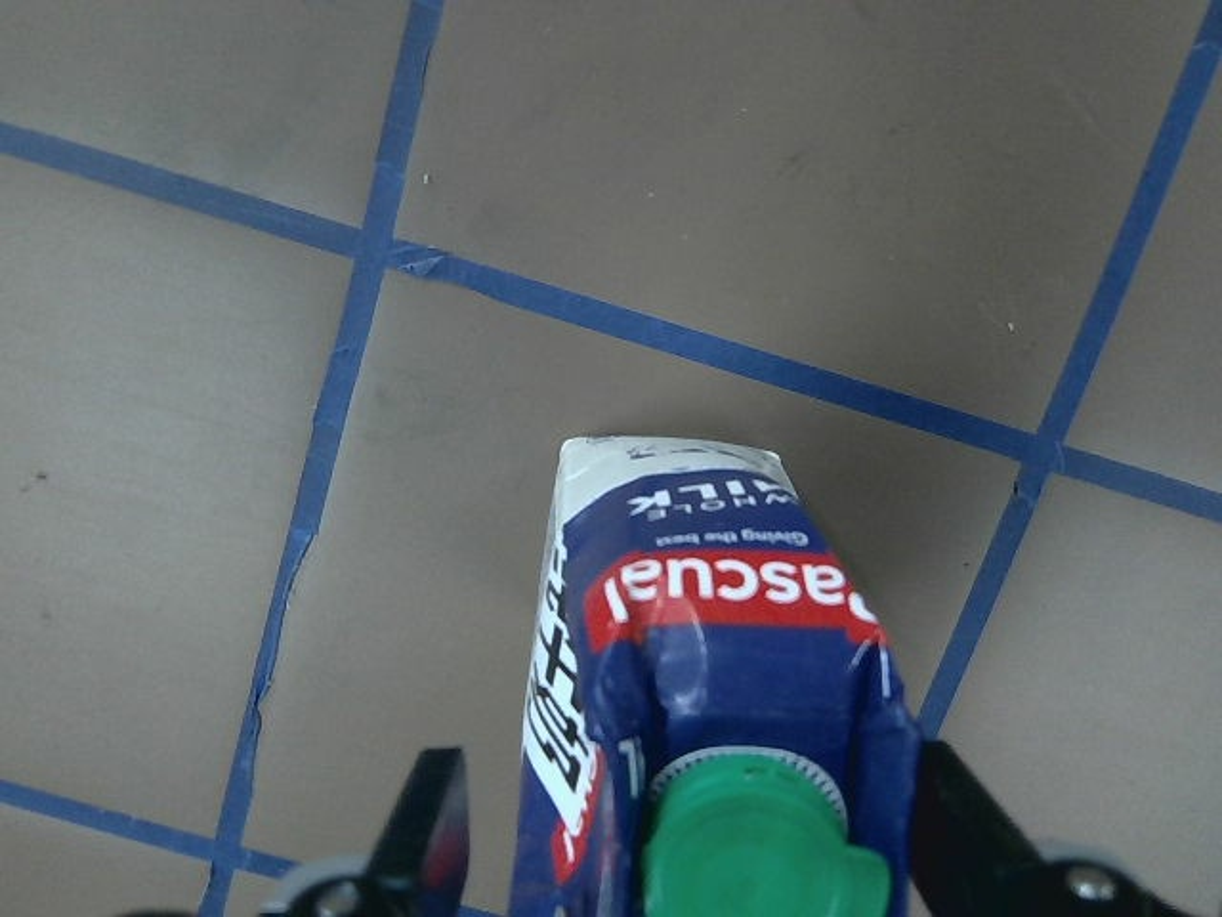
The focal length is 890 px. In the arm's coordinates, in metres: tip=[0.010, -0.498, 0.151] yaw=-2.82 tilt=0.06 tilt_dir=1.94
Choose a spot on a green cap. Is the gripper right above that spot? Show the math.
Green cap: pixel (745, 841)
Going straight down, the gripper lands at: (681, 780)
Gap right in the image ≈ 0.007 m
Gap up in the image ≈ 0.010 m, ignoring height (the point only appears below the landing spot because of the viewpoint)
Image right, in the arm's axes = (cos(yaw), sin(yaw)) = (cos(-2.82), sin(-2.82)) = (-0.949, -0.316)
Image up, in the arm's axes = (-sin(yaw), cos(yaw)) = (0.316, -0.949)
Move = gap right × image right + gap up × image up = 0.007 × (-0.949, -0.316) + 0.010 × (0.316, -0.949) = (-0.003, -0.012) m
Goal = tip + move = (0.010, -0.498) + (-0.003, -0.012) = (0.007, -0.510) m
Distance to move = √((-0.003)² + (-0.012)²) = 0.012 m
Lined up (within 0.02 m)? 0.012 < 0.02, so yes
